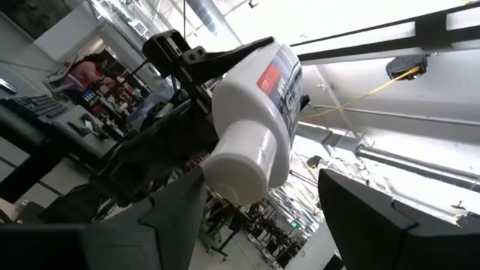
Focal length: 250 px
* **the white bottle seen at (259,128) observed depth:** 112 mm.
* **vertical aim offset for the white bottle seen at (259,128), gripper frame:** Up by 20 mm.
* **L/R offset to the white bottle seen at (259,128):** Left by 2 mm.
